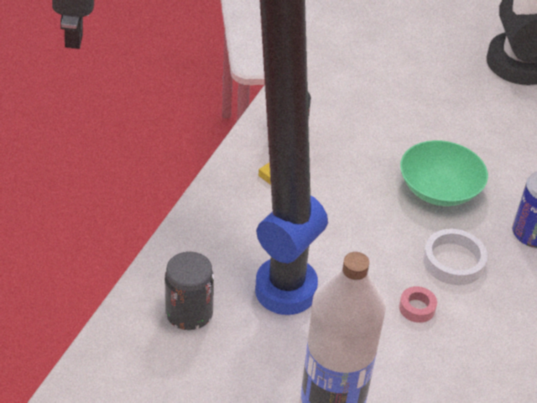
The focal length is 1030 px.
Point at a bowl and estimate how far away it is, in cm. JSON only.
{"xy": [443, 172], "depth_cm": 174.9}
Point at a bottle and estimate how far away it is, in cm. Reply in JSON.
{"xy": [343, 336], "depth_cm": 121.6}
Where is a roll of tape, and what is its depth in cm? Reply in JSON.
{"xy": [450, 273], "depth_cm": 156.5}
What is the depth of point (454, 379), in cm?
145.6
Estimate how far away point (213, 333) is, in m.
1.490
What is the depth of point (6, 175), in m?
2.822
